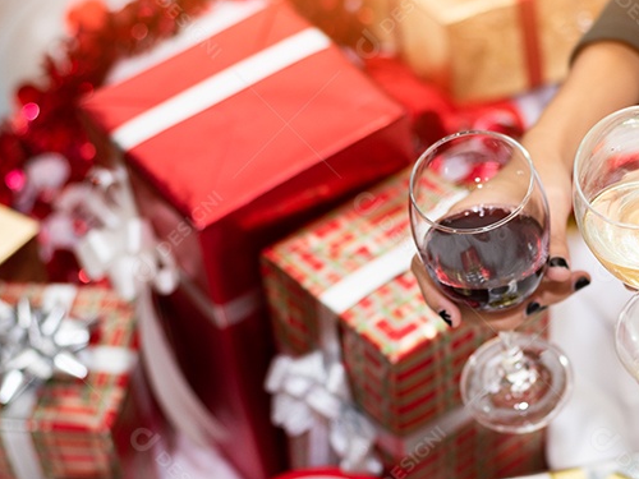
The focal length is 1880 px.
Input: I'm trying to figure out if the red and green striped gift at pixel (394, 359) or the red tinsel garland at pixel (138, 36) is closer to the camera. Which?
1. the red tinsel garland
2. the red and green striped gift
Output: 2.
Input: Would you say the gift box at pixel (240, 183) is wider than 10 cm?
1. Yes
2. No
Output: 1.
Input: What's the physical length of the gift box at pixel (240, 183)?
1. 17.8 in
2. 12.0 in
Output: 2.
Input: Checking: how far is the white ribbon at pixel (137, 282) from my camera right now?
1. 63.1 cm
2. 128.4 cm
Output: 2.
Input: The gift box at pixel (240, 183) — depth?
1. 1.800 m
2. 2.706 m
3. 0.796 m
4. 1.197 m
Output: 4.
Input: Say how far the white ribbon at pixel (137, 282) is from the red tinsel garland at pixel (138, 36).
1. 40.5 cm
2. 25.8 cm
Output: 2.
